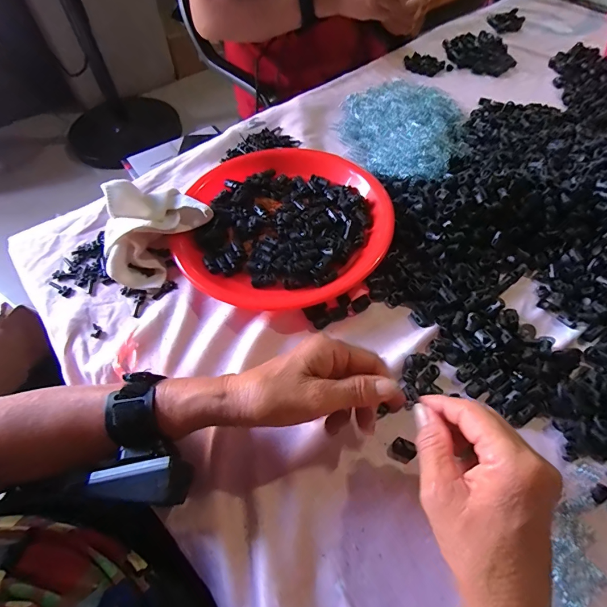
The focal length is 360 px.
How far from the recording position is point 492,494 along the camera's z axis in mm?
210

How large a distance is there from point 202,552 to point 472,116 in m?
0.670

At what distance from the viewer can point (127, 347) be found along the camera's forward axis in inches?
13.92

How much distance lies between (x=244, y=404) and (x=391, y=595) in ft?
0.586

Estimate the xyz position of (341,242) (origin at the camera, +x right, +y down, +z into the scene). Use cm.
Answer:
(4.3, -7.0, 41.5)

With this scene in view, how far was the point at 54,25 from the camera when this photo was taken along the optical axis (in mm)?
1053

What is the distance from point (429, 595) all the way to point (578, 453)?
175 millimetres

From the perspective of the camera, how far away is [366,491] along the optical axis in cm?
30.6

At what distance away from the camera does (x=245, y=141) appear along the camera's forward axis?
1.760ft

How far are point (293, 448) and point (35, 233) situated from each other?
410mm

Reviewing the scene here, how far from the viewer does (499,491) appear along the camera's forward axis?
20.8 centimetres

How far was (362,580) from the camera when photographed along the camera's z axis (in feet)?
0.895

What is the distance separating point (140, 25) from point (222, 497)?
165.3 centimetres

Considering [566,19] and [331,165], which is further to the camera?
[566,19]

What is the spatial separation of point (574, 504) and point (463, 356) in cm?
14.3

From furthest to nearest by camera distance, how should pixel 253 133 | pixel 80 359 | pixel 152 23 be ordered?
pixel 152 23, pixel 253 133, pixel 80 359

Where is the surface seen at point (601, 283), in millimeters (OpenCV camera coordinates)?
(315, -21, 384)

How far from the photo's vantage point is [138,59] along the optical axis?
1.429 meters

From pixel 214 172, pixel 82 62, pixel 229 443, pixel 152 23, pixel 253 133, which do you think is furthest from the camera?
pixel 152 23

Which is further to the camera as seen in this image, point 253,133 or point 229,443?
point 253,133

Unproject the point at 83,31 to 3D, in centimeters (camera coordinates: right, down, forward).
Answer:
(-67.4, -83.5, 111.8)

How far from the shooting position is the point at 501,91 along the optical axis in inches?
25.14

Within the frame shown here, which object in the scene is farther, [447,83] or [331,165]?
[447,83]
